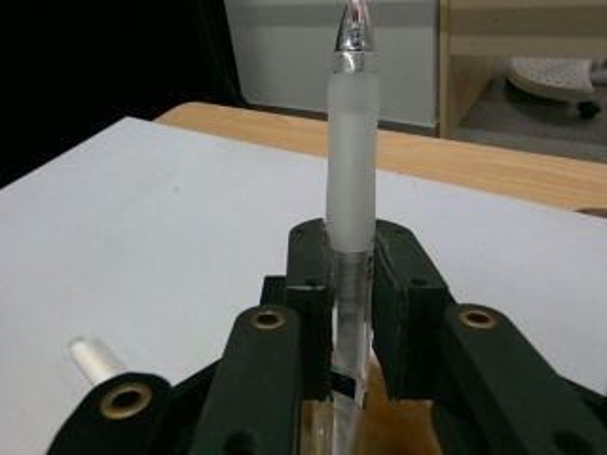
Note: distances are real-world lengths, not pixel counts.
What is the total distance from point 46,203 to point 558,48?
4.296 ft

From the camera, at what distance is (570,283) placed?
0.233m

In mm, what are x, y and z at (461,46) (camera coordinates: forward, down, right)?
(1257, -559, 489)

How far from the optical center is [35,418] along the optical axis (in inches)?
9.21

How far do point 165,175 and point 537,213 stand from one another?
33.4cm

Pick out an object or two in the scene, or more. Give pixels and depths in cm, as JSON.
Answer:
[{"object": "pen", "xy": [351, 143], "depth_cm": 9.4}]

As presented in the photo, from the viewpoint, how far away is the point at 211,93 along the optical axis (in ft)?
4.617

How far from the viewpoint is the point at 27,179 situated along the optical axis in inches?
18.92

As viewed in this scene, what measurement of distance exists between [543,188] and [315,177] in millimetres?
187

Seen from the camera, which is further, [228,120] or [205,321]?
[228,120]

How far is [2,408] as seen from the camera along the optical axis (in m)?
0.243

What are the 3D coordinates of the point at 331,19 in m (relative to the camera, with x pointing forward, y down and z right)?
(1.389, -0.704, 0.094)

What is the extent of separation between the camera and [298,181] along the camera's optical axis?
364 millimetres

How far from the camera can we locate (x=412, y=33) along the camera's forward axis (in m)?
1.283

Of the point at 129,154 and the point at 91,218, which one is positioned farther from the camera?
the point at 129,154

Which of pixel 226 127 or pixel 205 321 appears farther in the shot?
pixel 226 127

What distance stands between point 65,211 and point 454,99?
1.361 metres

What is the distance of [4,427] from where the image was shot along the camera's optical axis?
0.233 metres
